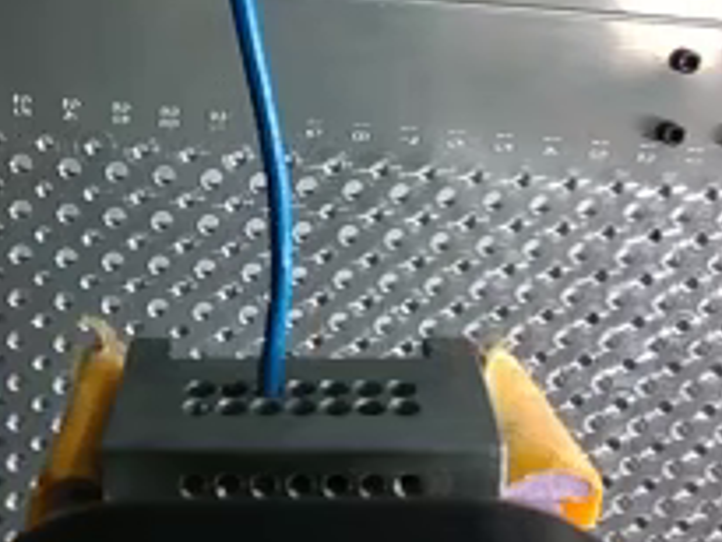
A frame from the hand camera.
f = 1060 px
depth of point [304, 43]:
426 millimeters.
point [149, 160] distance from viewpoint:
436 millimeters.
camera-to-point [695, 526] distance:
517 millimeters.
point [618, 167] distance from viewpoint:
454 millimeters.
